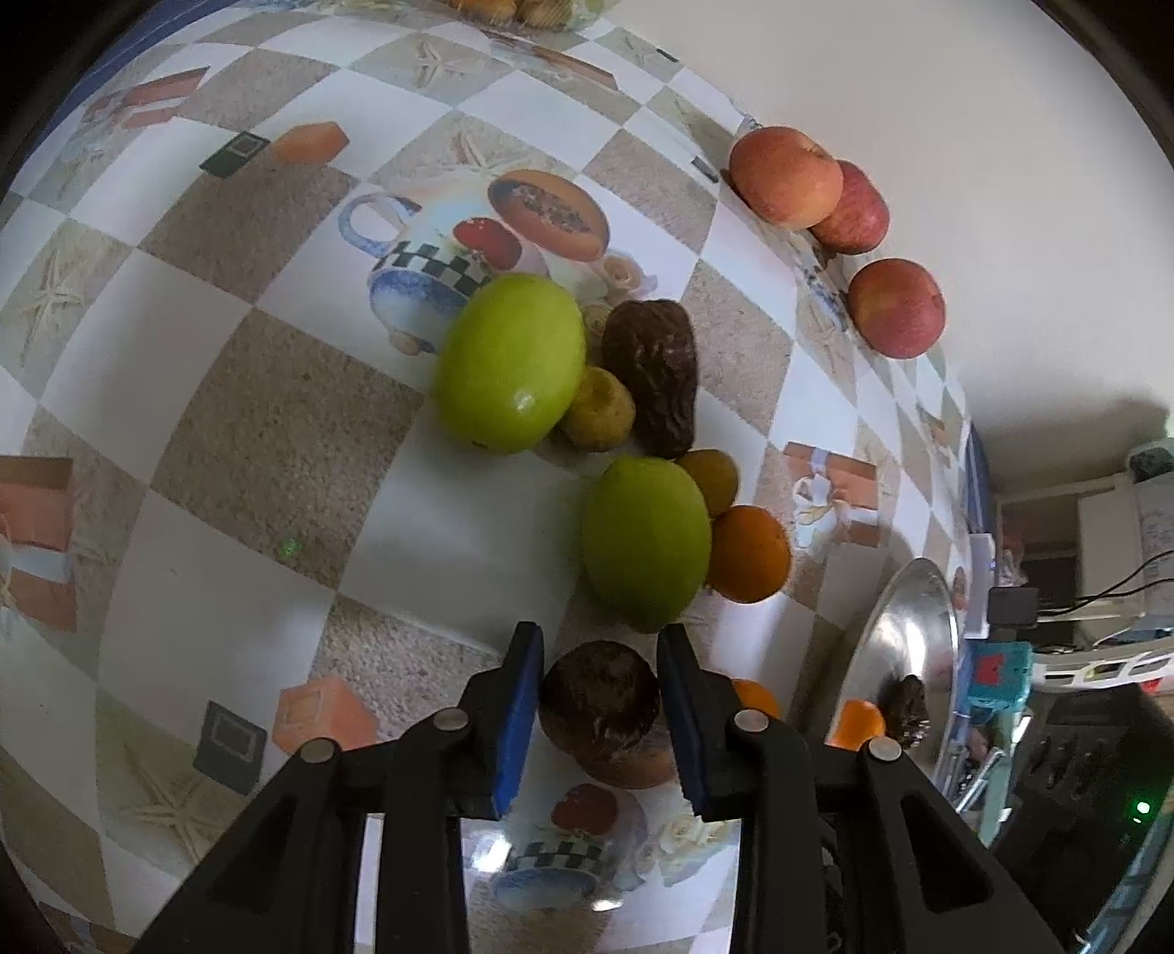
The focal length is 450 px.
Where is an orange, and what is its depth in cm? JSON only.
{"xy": [752, 548], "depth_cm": 14.5}
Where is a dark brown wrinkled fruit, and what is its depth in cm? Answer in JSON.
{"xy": [650, 349], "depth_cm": 13.2}
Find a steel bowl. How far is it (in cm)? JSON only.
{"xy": [910, 630], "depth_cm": 26.1}
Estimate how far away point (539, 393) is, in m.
0.106
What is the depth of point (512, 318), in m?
0.101
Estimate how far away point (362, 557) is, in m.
0.110
